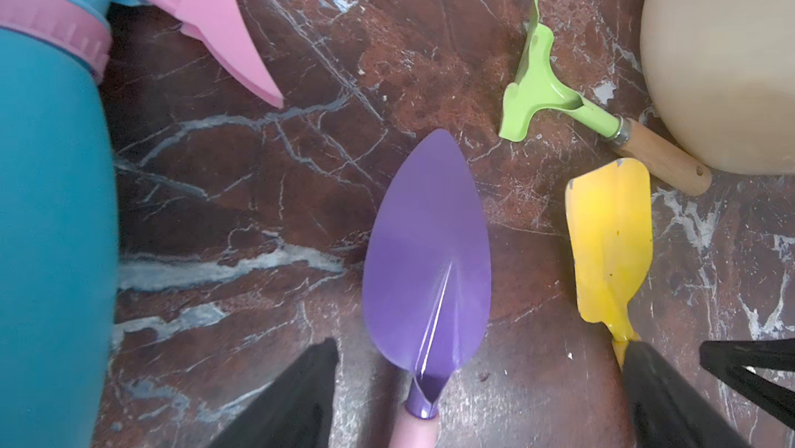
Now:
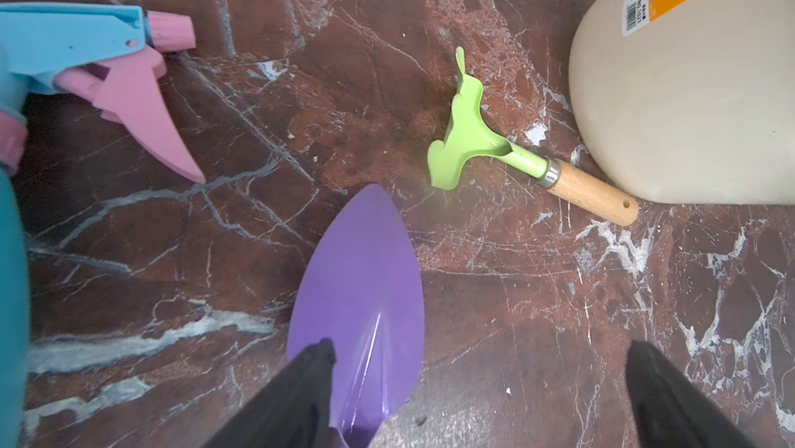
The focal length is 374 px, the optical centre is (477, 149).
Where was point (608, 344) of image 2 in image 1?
[670, 319]
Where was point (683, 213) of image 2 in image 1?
[750, 189]
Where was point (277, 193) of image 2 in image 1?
[348, 130]
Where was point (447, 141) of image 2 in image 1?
[520, 86]
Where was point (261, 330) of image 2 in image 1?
[331, 269]
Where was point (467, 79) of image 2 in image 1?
[539, 25]
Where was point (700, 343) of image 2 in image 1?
[763, 327]
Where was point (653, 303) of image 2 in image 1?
[717, 281]
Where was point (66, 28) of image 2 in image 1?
out of view
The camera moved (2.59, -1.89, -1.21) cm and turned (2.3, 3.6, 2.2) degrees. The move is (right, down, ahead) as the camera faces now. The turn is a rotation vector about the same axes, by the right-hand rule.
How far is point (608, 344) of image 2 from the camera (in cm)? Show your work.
In image 1: (670, 319)
Lens distortion: small, but non-square pixels can throw off triangulation
Estimated depth ≈ 27.9 cm
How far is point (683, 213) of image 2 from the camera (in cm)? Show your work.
In image 1: (750, 189)
Lens distortion: small
Corrected for the turn = (750, 189) rotated by (-2.3, -3.6, -2.2) degrees = (718, 193)
Disparity in x = 718 − 683 = 35 px
Pixels from centre = 718 − 477 = 241 px
Depth = (focal length × move right − pixels from centre × move ahead) / disparity = (374 × 2.59 − 241 × (-1.21)) / 35 = (968.66 − (-291.61)) / 35 = 1260.27 / 35 = 36.0 cm
